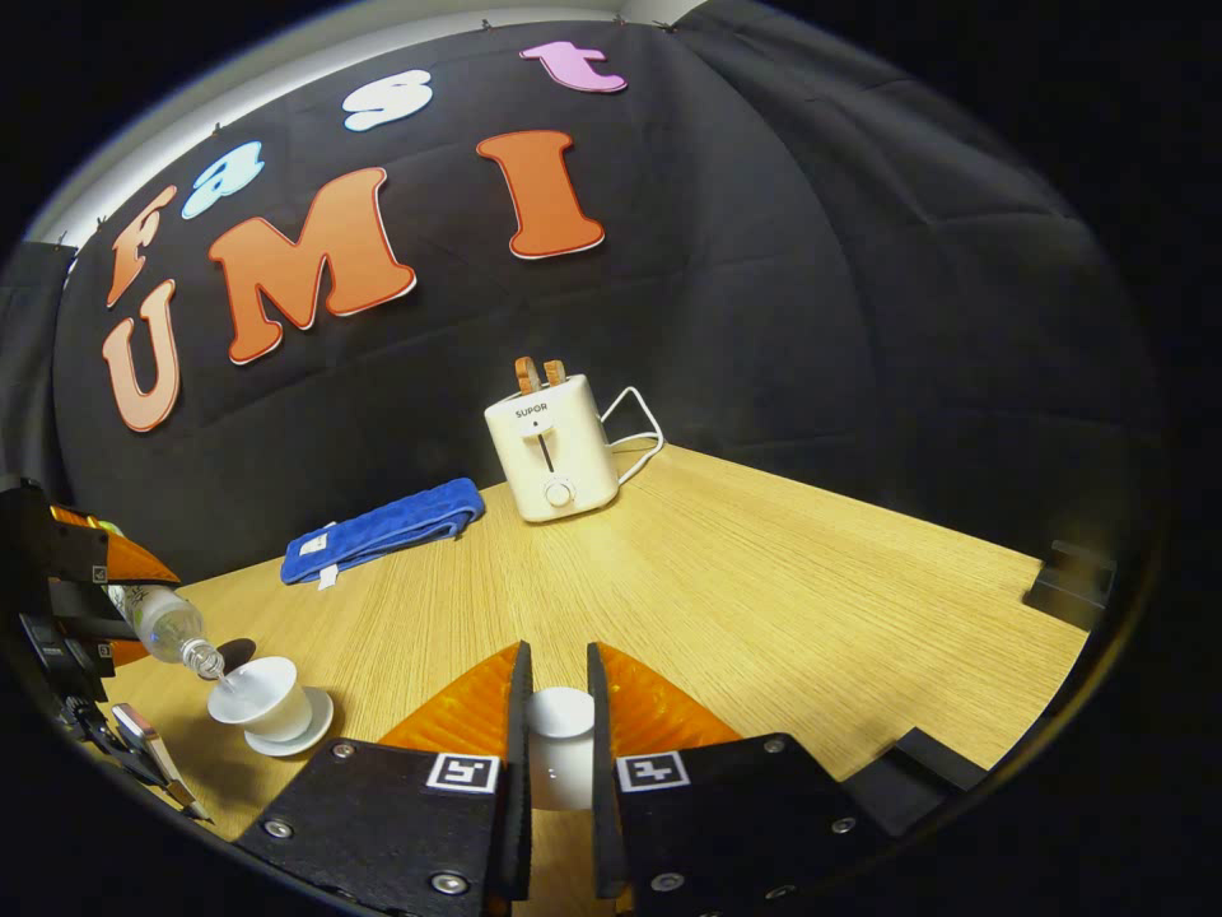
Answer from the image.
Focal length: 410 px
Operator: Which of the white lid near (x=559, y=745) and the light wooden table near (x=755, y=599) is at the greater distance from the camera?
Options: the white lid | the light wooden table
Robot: the light wooden table
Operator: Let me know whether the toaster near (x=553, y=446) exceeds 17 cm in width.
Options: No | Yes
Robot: No
